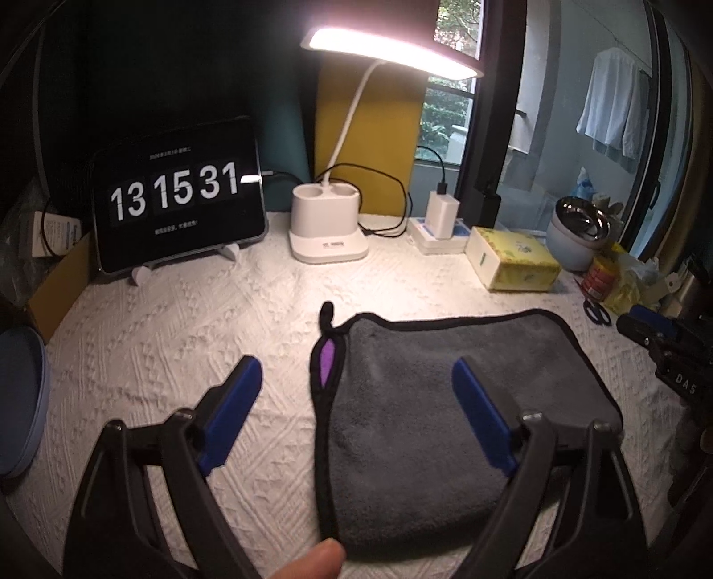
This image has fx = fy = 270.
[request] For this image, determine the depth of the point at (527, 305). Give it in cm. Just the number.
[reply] 31.0
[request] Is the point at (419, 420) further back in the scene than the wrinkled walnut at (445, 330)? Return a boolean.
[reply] can't see any wrinkled walnut
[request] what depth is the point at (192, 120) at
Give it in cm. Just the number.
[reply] 28.2
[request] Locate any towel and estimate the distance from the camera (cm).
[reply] (428, 400), 19.6 centimeters
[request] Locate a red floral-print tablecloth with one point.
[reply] not found
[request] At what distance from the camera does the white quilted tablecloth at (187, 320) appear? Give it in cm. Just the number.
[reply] 24.1
